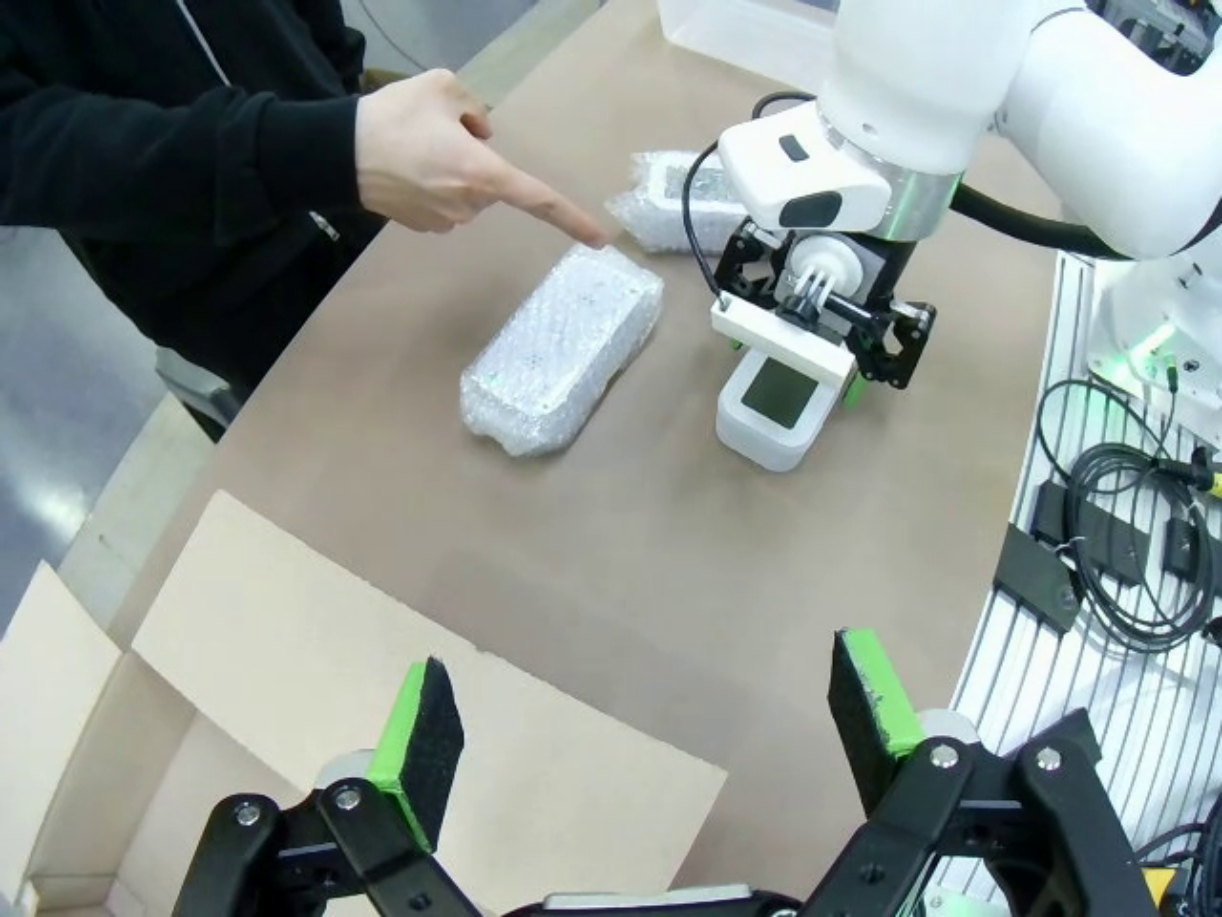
For my lab report, what is the width of the whitish bubble-wrapped block at <537, 383>?
(A) 40 mm
(B) 85 mm
Answer: B
Estimate the distance between the camera and the whitish bubble-wrapped block at <537, 383>.
(A) 220 mm
(B) 472 mm
Answer: B
Please determine how far apart the whitish bubble-wrapped block at <537, 383> and the cardboard box at <264, 667> are.
(A) 71 mm
(B) 167 mm
(C) 109 mm
(D) 257 mm
Answer: D
